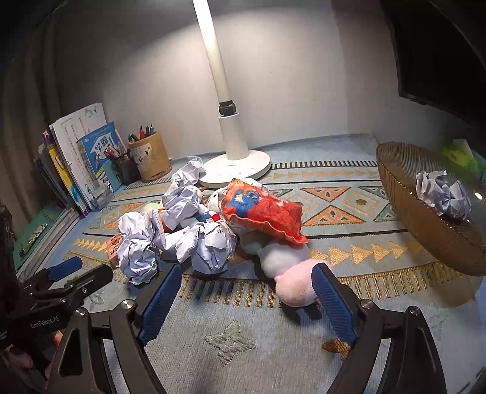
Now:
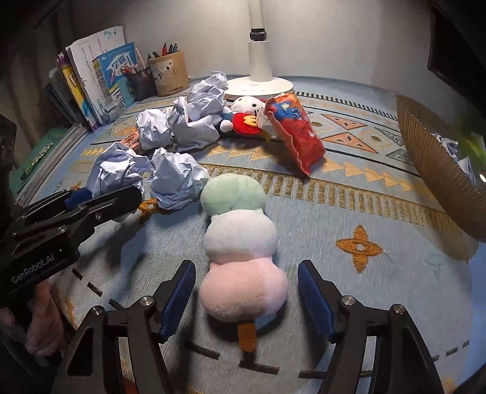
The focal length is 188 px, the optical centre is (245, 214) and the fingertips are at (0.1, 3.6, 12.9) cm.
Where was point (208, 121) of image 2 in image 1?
[186, 227]
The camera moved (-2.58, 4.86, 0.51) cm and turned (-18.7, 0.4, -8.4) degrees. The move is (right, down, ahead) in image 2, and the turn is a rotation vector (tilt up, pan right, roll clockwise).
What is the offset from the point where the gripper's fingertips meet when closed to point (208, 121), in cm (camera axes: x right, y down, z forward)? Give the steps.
Match in image 1: (186, 227)
Lens distortion: too large to triangulate
Estimated depth ≈ 19.9 cm
Right of the camera ≈ -4.3 cm
Down from the camera ≈ -11.0 cm
From the fingertips = (right, down, depth) - fingertips = (-4.3, -11.0, 19.9) - (0.1, 3.6, 12.9) = (-4.4, -14.6, 7.0) cm
Between the fingers? no
